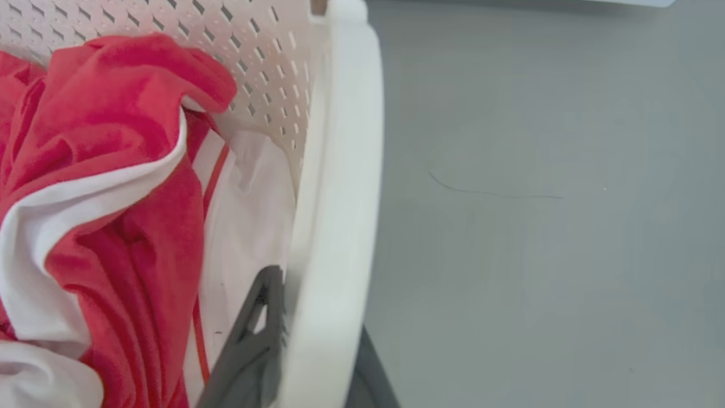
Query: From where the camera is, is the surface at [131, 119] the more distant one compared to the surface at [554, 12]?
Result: nope
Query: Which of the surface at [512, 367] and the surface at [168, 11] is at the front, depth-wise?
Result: surface at [168, 11]
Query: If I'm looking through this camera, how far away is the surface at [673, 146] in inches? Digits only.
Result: 10.1
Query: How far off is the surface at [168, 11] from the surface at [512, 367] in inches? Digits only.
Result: 8.9
